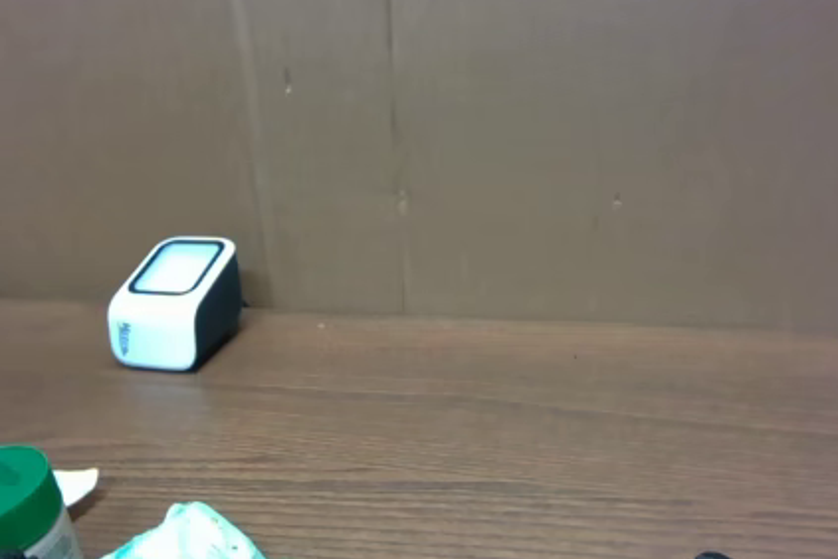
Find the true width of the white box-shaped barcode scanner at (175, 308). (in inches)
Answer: Around 4.7 in across.
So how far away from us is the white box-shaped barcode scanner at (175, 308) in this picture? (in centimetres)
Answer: Close to 55.3 cm.
